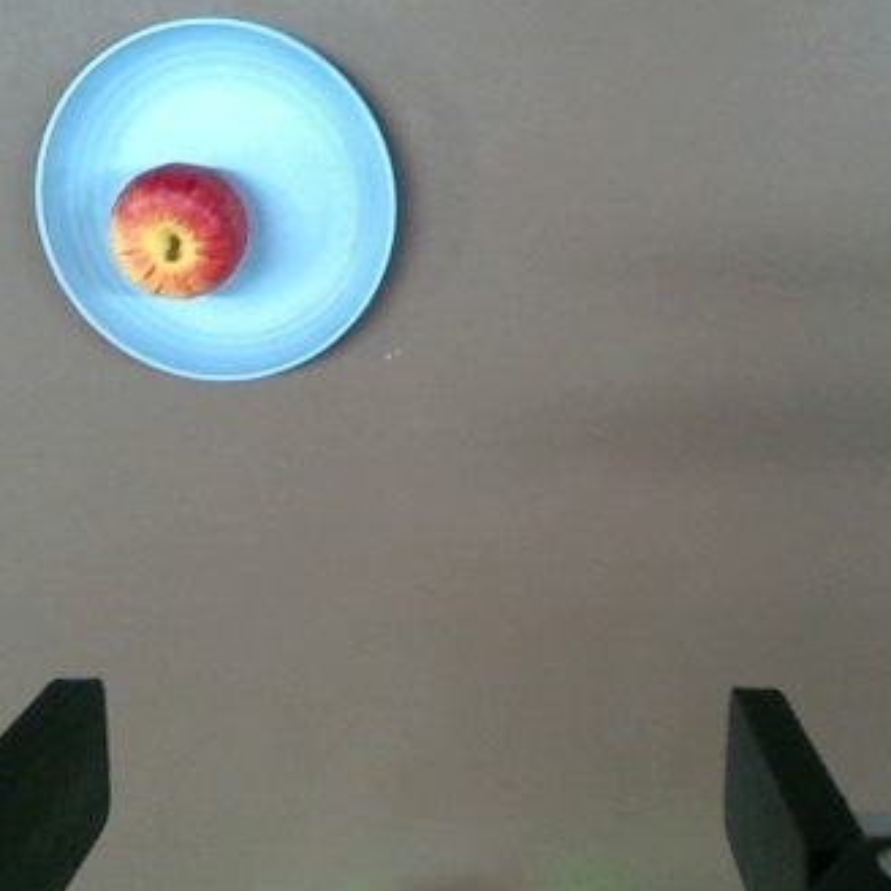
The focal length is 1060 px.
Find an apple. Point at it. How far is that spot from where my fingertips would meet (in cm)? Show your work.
Where the fingertips would meet: at (420, 746), depth: about 16.4 cm
Apple: at (177, 229), depth: about 53.8 cm
Ahead = object depth - fingertip depth = 53.8 - 16.4 = 37.4 cm
Right of the fingertips: about -14.8 cm
Down from the fingertips: about -12.3 cm
Straight-line distance = sqrt(ahead^2 + right^2 + down^2) = sqrt(37.4^2 + (-14.8)^2 + (-12.3)^2) = 42.1 cm
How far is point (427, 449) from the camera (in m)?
0.632
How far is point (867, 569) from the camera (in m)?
0.648
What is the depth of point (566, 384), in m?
0.624
